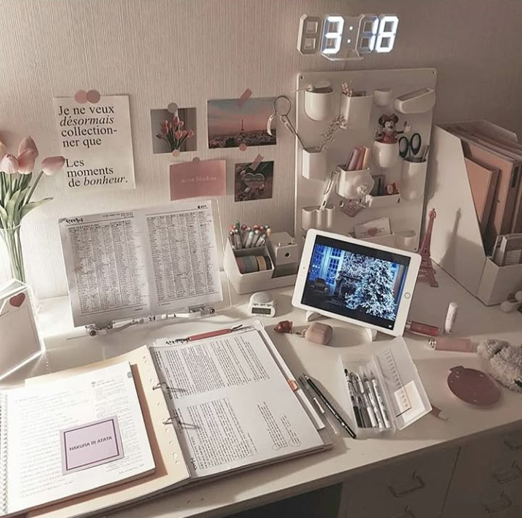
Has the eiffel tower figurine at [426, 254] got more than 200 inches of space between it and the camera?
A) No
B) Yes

A

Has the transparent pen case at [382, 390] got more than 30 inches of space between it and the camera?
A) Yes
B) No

A

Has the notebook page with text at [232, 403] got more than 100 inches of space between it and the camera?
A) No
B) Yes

A

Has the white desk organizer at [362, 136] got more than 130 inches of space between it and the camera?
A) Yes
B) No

B

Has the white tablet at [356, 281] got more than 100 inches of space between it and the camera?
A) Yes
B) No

B

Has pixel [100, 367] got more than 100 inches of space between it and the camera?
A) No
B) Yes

A

